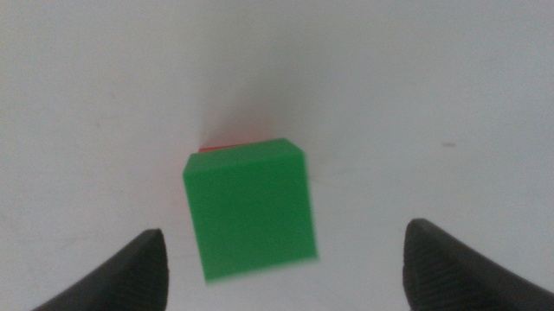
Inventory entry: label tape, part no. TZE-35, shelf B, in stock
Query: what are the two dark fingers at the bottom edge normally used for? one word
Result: Grasping
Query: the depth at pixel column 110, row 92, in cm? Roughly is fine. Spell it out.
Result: twenty-three centimetres
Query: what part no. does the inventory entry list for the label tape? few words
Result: TZE-35
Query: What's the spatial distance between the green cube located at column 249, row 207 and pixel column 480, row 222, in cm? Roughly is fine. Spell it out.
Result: twenty centimetres
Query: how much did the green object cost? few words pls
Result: Can't tell from the photo
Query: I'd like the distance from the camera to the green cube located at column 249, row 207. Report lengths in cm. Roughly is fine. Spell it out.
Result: fifteen centimetres
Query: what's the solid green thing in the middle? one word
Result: Cube
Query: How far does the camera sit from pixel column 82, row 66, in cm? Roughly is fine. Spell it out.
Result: twenty-three centimetres
